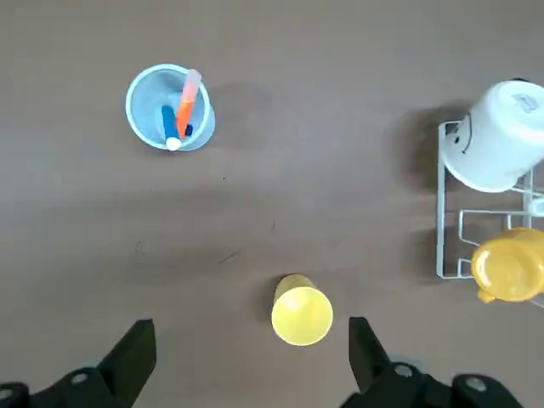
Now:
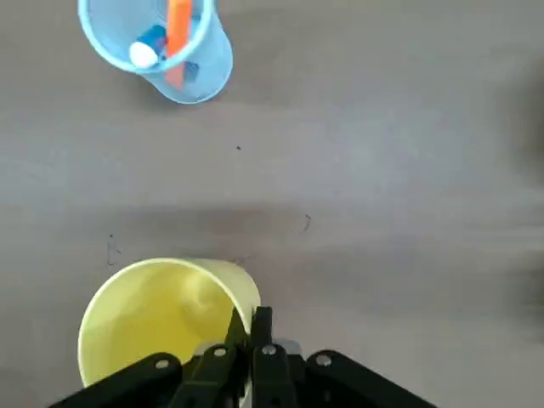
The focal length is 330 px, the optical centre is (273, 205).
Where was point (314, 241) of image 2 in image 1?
[279, 237]
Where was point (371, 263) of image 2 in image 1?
[317, 247]
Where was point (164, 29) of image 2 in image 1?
[172, 109]
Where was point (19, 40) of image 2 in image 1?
[56, 110]
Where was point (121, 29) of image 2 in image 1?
[147, 114]
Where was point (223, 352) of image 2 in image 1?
on the gripper
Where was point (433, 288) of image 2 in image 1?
[356, 259]
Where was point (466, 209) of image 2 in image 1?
[373, 208]
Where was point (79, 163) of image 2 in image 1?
[110, 196]
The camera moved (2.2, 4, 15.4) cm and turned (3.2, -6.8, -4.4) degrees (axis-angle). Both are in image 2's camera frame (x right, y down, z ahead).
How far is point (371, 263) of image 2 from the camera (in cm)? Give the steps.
Same point in image 1: (317, 247)
Lens distortion: small
Without the rotation = (317, 247) rotated by (-3.2, 6.8, 4.4) degrees = (354, 272)
Parallax in x = 354 - 371 = -17 px
Pixels from centre = 354 - 273 = 81 px
Depth = (focal length * move right - pixels from centre * move ahead) / parallax = (330 * 2.2 - 81 * 15.4) / (-17) = (726 - 1247.4) / (-17) = -521.4 / (-17) = 30.7 cm
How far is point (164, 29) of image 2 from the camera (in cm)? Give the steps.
Same point in image 1: (172, 109)
Lens distortion: small
Without the rotation = (172, 109) rotated by (-3.2, 6.8, 4.4) degrees = (221, 125)
Parallax in y = 125 - 29 = 96 px
Pixels from centre = 125 - 205 = -80 px
Depth = (focal length * move down - pixels from centre * move ahead) / parallax = (330 * 4 - (-80) * 15.4) / 96 = (1320 - (-1232)) / 96 = 2552 / 96 = 26.6 cm
